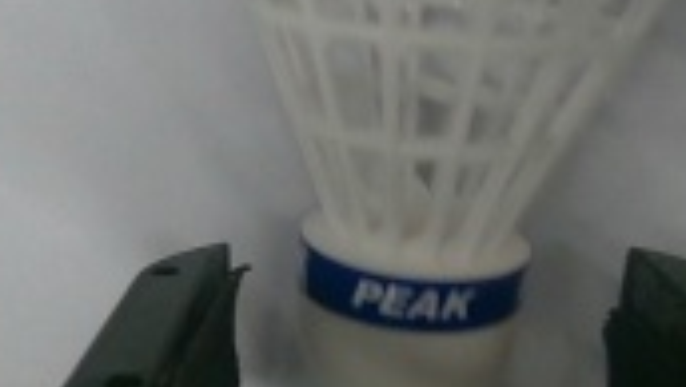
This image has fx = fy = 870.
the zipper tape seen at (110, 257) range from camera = Not in view
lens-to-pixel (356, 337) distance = 8.9 cm
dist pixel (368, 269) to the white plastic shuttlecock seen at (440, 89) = 2.5 cm
